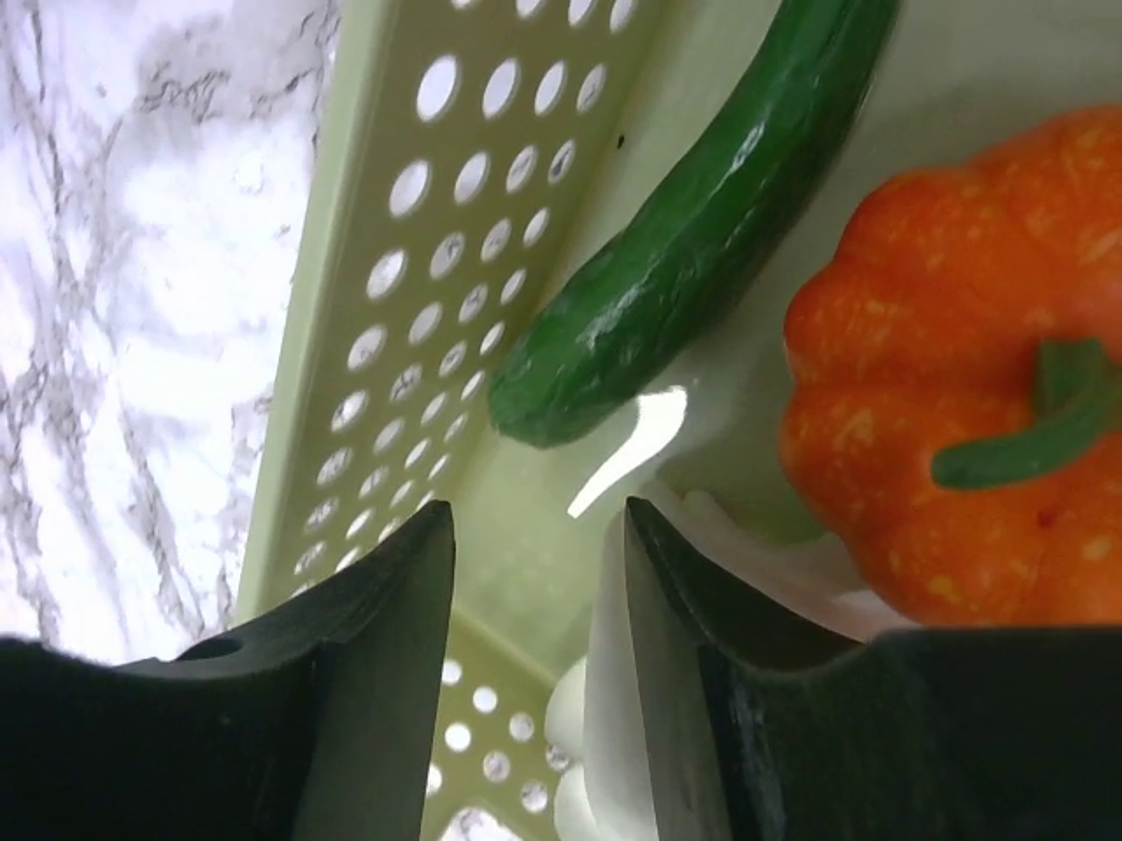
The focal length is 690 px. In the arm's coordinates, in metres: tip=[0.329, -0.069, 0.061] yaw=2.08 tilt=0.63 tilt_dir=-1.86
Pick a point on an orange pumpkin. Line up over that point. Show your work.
Orange pumpkin: pixel (947, 421)
Where the gripper would land: (620, 431)
Gap right in the picture ≈ 0.072 m
Gap up in the picture ≈ 0.042 m
Picture right, in the arm's axes = (cos(yaw), sin(yaw)) = (cos(2.08), sin(2.08)) = (-0.487, 0.873)
Picture up, in the arm's axes = (-sin(yaw), cos(yaw)) = (-0.873, -0.487)
Move = gap right × picture right + gap up × picture up = 0.072 × (-0.487, 0.873) + 0.042 × (-0.873, -0.487) = (-0.072, 0.042) m
Target = tip + move = (0.329, -0.069) + (-0.072, 0.042) = (0.257, -0.027) m
Distance to move = √((-0.072)² + 0.042²) = 0.083 m
Lined up before the move (within 0.02 m)? 0.083 ≥ 0.02, so no
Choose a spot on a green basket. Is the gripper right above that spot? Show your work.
Green basket: pixel (402, 314)
Where the gripper would land: (620, 431)
Gap right in the picture ≈ -0.016 m
Gap up in the picture ≈ 0.048 m
Picture right, in the arm's axes = (cos(yaw), sin(yaw)) = (cos(2.08), sin(2.08)) = (-0.487, 0.873)
Picture up, in the arm's axes = (-sin(yaw), cos(yaw)) = (-0.873, -0.487)
Move = gap right × picture right + gap up × picture up = -0.016 × (-0.487, 0.873) + 0.048 × (-0.873, -0.487) = (-0.034, -0.037) m
Target = tip + move = (0.329, -0.069) + (-0.034, -0.037) = (0.295, -0.106) m
Distance to move = √((-0.034)² + (-0.037)²) = 0.050 m
Lined up (within 0.02 m)? 0.050 ≥ 0.02, so no
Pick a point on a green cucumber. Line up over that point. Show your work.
Green cucumber: pixel (702, 230)
Where the gripper would land: (620, 431)
Gap right in the picture ≈ 0.027 m
Gap up in the picture ≈ 0.059 m
Picture right, in the arm's axes = (cos(yaw), sin(yaw)) = (cos(2.08), sin(2.08)) = (-0.487, 0.873)
Picture up, in the arm's axes = (-sin(yaw), cos(yaw)) = (-0.873, -0.487)
Move = gap right × picture right + gap up × picture up = 0.027 × (-0.487, 0.873) + 0.059 × (-0.873, -0.487) = (-0.065, -0.005) m
Target = tip + move = (0.329, -0.069) + (-0.065, -0.005) = (0.264, -0.074) m
Distance to move = √((-0.065)² + (-0.005)²) = 0.065 m
Lined up before the move (within 0.02 m)? 0.065 ≥ 0.02, so no
